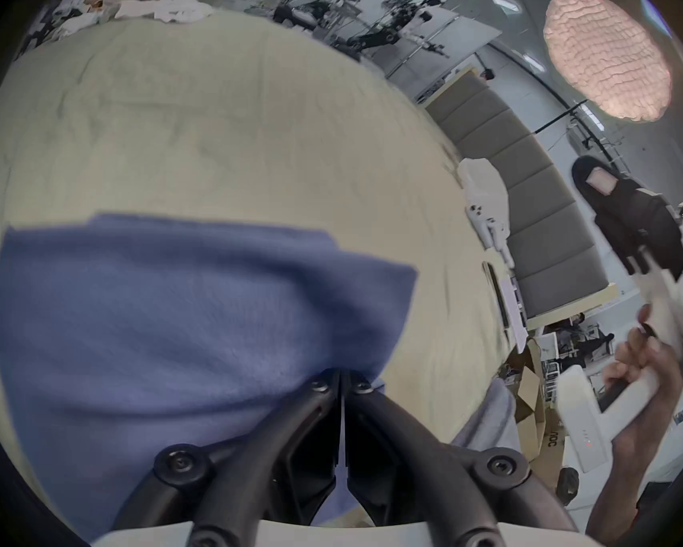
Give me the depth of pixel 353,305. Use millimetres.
Roughly 126 millimetres.
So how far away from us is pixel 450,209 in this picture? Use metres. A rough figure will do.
Roughly 0.45 metres from the viewpoint.
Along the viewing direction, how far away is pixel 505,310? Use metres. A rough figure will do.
It's roughly 0.45 metres from the lens.
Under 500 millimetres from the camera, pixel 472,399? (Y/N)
Y
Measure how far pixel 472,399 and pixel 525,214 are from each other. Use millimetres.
Somewhere around 739 millimetres.
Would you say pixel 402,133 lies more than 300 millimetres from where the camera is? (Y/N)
Y
